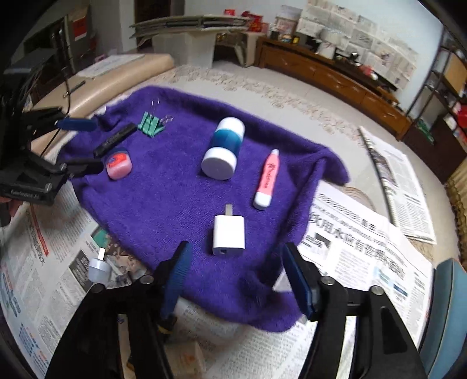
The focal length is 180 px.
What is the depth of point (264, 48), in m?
1.398
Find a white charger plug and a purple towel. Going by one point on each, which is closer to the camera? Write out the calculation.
White charger plug: at (229, 226), depth ≈ 14.5 cm
Purple towel: at (166, 203), depth ≈ 17.9 cm
Depths: 14.5 < 17.9
Answer: white charger plug
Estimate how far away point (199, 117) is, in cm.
25.8
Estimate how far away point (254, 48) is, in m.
1.423
